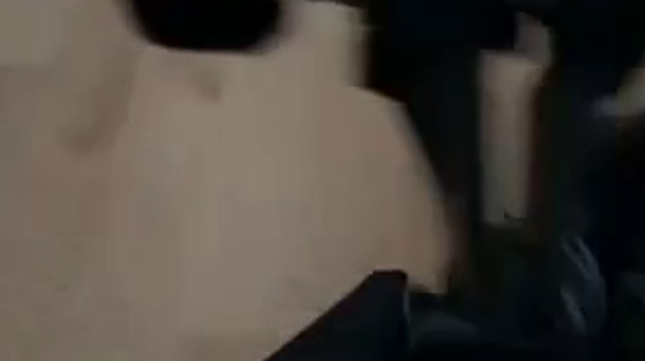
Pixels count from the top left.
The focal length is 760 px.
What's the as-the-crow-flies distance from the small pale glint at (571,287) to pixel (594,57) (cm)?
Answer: 5.1
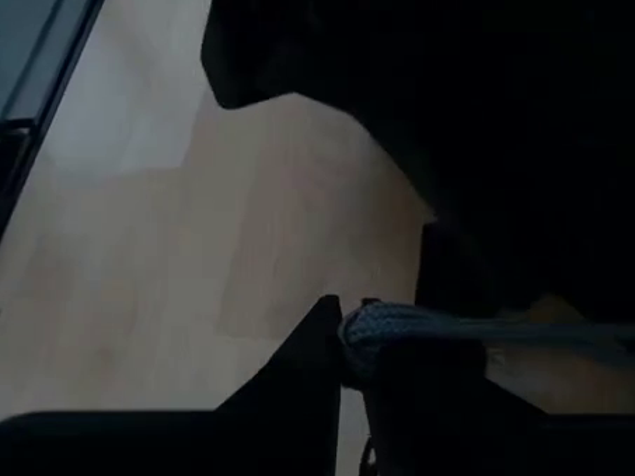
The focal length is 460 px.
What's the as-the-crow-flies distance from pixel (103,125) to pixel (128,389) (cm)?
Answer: 15.5
